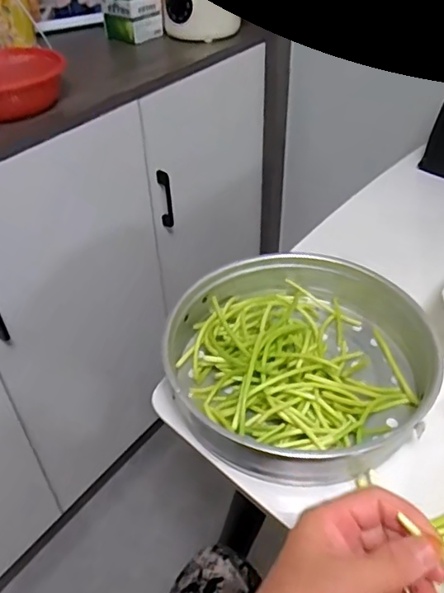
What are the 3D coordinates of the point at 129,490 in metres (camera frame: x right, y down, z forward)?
(-0.217, 0.453, 1.241)

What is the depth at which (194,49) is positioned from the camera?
1024mm

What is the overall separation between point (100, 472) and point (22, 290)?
0.541 meters

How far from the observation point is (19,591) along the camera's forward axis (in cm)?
110.0

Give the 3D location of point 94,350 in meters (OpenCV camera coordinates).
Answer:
(-0.245, 0.105, 1.017)

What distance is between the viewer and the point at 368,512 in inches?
12.25

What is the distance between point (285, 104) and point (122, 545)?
1.057 meters

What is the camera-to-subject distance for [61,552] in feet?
3.795

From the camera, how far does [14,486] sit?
100.7 cm

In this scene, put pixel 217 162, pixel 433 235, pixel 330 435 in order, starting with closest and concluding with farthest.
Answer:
pixel 330 435
pixel 433 235
pixel 217 162

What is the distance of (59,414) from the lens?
101.1 cm

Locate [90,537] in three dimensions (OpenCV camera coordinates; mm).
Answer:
(-292, 535, 1181)

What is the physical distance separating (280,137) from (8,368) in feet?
2.592

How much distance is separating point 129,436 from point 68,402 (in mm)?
238

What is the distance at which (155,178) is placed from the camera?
953 mm

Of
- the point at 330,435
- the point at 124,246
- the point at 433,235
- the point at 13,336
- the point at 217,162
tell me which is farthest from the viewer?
the point at 217,162

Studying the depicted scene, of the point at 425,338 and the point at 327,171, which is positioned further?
the point at 327,171

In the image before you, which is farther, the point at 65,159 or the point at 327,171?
the point at 327,171

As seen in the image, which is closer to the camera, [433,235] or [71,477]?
[433,235]

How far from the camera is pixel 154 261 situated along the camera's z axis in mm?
1057

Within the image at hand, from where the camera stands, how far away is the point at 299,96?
1201mm

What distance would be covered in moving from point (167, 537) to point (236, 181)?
81.3cm

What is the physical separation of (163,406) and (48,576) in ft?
2.707
